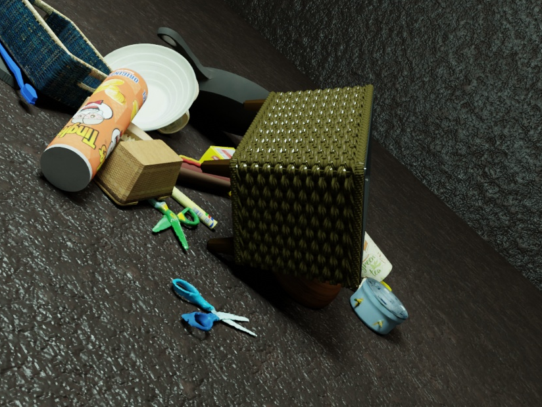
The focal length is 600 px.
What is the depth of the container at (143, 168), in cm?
79.7
